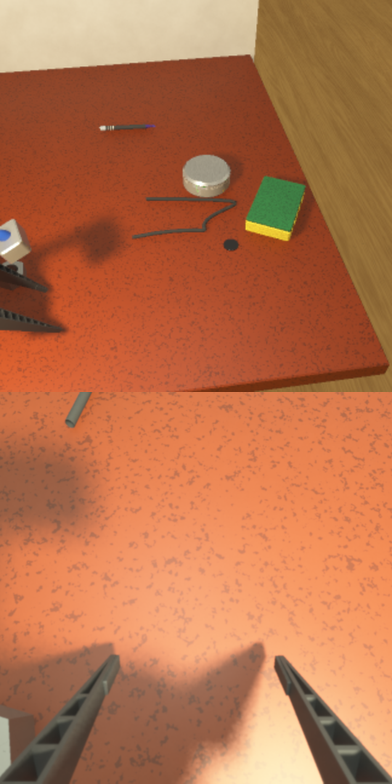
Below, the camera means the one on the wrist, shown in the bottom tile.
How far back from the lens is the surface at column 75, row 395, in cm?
20.3 cm

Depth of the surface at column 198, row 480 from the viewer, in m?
0.182 m

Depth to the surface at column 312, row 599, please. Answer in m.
0.158 m

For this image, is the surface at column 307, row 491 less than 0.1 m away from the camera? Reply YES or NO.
NO

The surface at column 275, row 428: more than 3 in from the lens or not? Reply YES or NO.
YES

